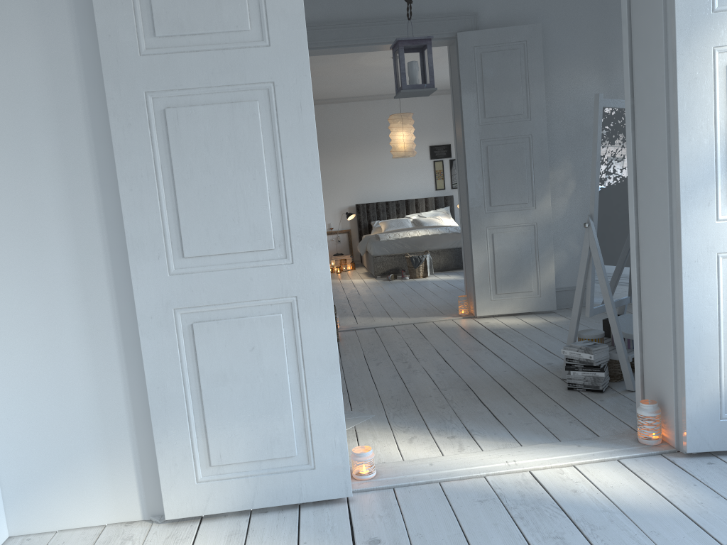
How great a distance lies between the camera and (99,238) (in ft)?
7.08

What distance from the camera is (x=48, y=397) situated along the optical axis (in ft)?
7.25

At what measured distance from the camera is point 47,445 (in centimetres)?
223

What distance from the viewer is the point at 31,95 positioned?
2.08 metres

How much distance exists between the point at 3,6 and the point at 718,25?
7.85 feet

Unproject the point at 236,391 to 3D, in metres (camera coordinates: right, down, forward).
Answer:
(-0.44, 0.37, 2.19)

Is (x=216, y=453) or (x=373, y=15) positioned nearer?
(x=216, y=453)

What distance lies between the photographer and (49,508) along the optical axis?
2257mm

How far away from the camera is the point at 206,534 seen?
2.14 meters

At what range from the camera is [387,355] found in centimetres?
439

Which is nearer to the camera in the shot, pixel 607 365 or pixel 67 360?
pixel 67 360

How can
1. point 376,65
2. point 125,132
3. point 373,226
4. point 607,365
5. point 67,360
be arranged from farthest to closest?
point 373,226, point 376,65, point 607,365, point 67,360, point 125,132

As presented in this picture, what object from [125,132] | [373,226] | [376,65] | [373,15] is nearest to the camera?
[125,132]

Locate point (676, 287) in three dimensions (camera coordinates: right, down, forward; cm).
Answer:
(117, 1, 236)

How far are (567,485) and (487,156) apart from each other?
343 centimetres

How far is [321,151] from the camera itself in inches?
419

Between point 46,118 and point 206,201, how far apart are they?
60 centimetres

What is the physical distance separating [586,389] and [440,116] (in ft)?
27.0

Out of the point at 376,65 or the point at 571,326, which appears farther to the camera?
the point at 376,65

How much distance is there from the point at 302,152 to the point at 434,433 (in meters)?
1.45

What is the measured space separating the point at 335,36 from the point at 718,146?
350 cm

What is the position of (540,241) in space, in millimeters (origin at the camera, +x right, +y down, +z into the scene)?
(1473, -353, 5234)

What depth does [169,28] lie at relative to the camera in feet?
6.65
